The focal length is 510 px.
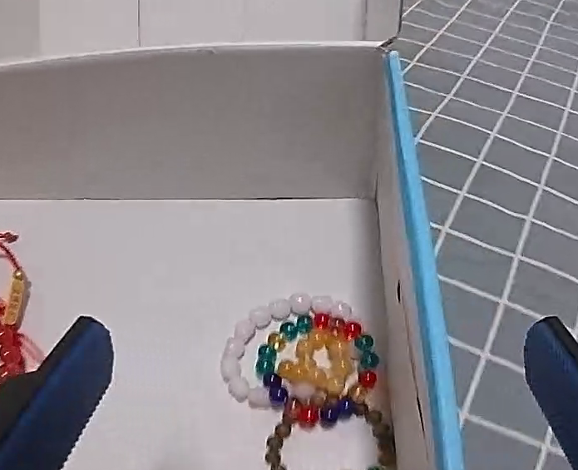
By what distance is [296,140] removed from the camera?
11.87 inches

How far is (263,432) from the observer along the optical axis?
0.829 feet

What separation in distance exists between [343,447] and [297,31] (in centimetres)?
37.1

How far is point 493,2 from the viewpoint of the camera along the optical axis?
1.762ft

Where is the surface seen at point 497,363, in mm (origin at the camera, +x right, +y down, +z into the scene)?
(114, 74, 262)

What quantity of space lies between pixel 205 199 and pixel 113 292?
0.296 ft

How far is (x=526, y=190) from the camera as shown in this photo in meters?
0.339

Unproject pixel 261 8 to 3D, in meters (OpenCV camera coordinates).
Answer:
(-0.028, -0.215, 0.456)

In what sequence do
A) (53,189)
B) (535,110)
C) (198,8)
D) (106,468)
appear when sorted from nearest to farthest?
(106,468), (53,189), (535,110), (198,8)

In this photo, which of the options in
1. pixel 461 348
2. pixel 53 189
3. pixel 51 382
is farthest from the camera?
pixel 53 189

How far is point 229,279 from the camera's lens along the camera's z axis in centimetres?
31.0

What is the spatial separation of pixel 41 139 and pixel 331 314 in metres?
0.217

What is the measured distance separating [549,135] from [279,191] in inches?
9.01

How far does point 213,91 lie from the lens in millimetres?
276

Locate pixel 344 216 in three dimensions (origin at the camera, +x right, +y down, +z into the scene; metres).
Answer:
(0.036, -0.012, 0.332)

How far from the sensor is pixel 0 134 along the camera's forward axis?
1.008 feet

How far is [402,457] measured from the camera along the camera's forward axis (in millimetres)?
211

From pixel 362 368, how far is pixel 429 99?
0.254m

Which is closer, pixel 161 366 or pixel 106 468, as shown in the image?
pixel 106 468

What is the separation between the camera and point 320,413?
0.810 feet

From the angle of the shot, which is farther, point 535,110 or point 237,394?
point 535,110

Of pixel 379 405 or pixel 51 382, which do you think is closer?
pixel 51 382

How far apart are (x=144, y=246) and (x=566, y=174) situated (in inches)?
12.27
